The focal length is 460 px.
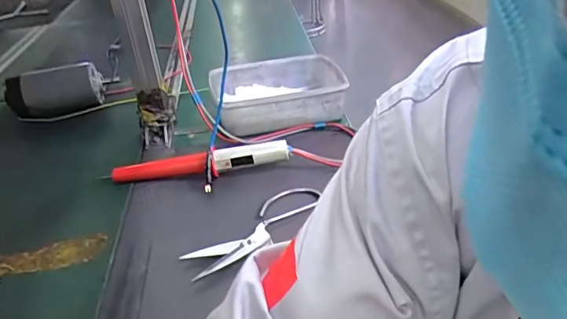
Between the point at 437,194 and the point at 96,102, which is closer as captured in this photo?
the point at 437,194

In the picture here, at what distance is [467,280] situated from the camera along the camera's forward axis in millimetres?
217

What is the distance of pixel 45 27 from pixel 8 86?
1.902 feet

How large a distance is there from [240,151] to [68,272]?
0.261 metres

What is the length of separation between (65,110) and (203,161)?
37.5 cm

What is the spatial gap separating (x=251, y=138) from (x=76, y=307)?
35.7cm

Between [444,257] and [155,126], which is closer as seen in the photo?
[444,257]

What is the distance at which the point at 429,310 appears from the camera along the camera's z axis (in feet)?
0.739

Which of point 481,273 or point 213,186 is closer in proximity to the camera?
point 481,273

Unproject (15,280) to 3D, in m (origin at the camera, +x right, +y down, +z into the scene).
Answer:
(-0.310, 0.139, 0.537)

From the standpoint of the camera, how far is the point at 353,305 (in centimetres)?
21.7

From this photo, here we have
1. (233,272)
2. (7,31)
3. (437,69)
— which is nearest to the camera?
(437,69)

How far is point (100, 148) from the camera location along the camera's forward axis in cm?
82.1

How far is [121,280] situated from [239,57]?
3.157 ft

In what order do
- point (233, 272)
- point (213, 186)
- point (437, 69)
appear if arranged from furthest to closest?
point (213, 186) → point (233, 272) → point (437, 69)

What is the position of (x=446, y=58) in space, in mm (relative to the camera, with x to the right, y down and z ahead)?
(77, -48, 221)

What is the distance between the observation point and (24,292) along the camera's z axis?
0.511 metres

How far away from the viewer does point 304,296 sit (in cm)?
22.5

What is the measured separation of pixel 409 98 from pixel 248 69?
0.650 metres

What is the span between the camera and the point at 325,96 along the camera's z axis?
737 mm

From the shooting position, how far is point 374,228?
0.210m

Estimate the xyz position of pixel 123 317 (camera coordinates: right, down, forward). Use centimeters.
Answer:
(-16.1, 15.8, 46.7)

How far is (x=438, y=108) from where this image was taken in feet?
0.662
